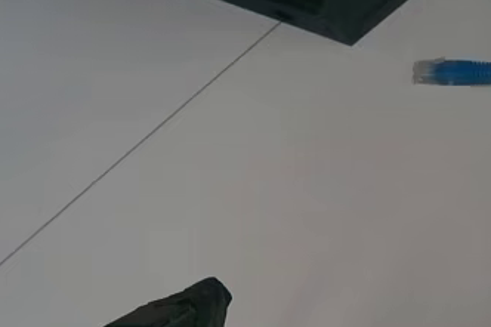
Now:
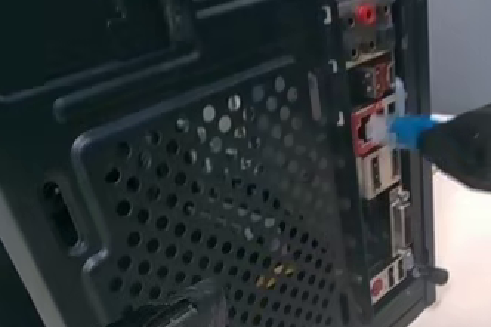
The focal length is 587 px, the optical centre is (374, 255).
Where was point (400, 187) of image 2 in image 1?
out of view
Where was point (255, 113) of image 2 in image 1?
out of view
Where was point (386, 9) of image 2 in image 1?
out of view
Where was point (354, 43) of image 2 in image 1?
out of view
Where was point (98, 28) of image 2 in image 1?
out of view
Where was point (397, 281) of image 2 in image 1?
out of view
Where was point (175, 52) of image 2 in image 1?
out of view
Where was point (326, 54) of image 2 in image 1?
out of view
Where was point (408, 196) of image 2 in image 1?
out of view
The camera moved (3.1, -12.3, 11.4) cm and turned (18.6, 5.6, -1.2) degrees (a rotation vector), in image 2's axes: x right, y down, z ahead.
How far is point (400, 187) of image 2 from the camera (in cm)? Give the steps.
Same point in image 1: out of view, so can't triangulate
Estimated depth: about 28.8 cm
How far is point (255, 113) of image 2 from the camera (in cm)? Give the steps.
Same point in image 1: out of view, so can't triangulate
Estimated depth: about 20.1 cm
